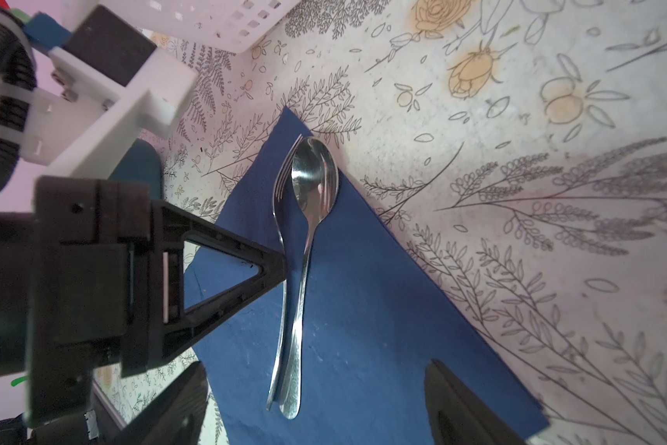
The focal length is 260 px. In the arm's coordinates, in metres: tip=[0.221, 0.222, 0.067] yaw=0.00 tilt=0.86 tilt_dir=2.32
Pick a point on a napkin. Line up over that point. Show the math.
Napkin: at (371, 323)
Going straight down, the gripper lands at: (375, 341)
Offset right in the picture ≈ -0.003 m
Offset up in the picture ≈ 0.008 m
Picture right, in the arm's axes = (cos(yaw), sin(yaw)) = (cos(0.00), sin(0.00)) = (1.000, 0.000)
Picture up, in the arm's axes = (-sin(yaw), cos(yaw)) = (0.000, 1.000)
Move = offset right × picture right + offset up × picture up = -0.003 × (1.000, 0.000) + 0.008 × (0.000, 1.000) = (-0.003, 0.008) m
Target = tip + move = (0.221, 0.222) + (-0.003, 0.008) = (0.218, 0.230) m
Distance to move = √((-0.003)² + 0.008²) = 0.009 m
Lined up before moving (within 0.02 m)? 0.009 < 0.02, so yes
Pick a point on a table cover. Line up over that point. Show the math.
Table cover: at (513, 203)
Going straight down, the gripper lands at: (375, 341)
Offset right in the picture ≈ 0.061 m
Offset up in the picture ≈ 0.061 m
Picture right, in the arm's axes = (cos(yaw), sin(yaw)) = (cos(0.00), sin(0.00)) = (1.000, 0.000)
Picture up, in the arm's axes = (-sin(yaw), cos(yaw)) = (0.000, 1.000)
Move = offset right × picture right + offset up × picture up = 0.061 × (1.000, 0.000) + 0.061 × (0.000, 1.000) = (0.061, 0.061) m
Target = tip + move = (0.221, 0.222) + (0.061, 0.061) = (0.282, 0.283) m
Distance to move = √(0.061² + 0.061²) = 0.086 m
Lined up before moving (within 0.02 m)? 0.086 ≥ 0.02, so no
